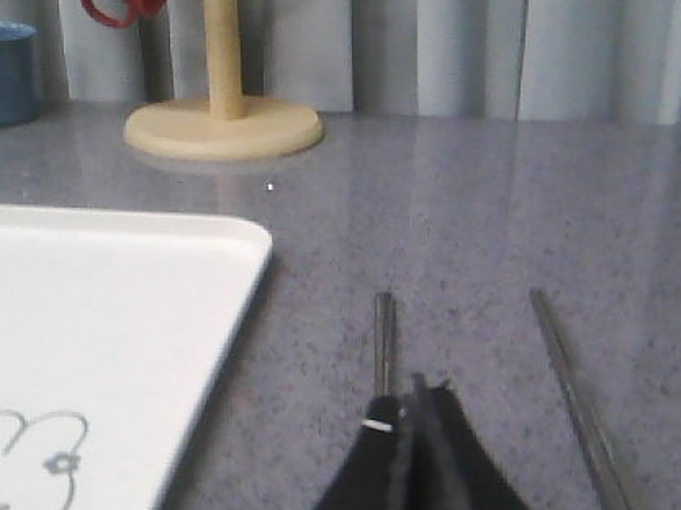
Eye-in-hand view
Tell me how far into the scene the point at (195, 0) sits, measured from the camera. 0.679 metres
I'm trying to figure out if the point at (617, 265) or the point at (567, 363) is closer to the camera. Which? the point at (567, 363)
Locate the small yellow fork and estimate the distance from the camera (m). no small yellow fork in view
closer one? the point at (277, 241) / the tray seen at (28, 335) the tray seen at (28, 335)
